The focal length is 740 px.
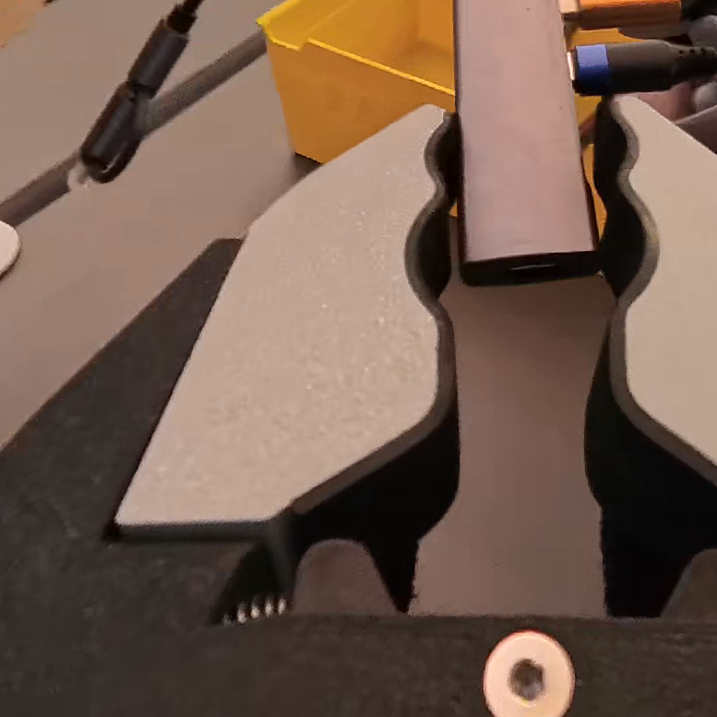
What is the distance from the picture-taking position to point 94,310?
437 millimetres

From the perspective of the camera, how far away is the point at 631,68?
0.405ft

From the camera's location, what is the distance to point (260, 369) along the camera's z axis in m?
0.083

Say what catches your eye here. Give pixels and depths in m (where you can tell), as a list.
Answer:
- dark grey hub [507, 62]: 0.122 m
- yellow bin [361, 33]
- blue-collared plug [595, 69]: 0.124 m
- orange plug [619, 2]: 0.127 m

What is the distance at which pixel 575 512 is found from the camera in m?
0.362

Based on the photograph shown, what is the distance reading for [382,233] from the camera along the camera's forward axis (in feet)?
0.315

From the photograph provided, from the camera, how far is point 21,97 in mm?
549

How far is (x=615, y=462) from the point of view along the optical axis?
74mm

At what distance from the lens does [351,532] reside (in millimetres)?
75
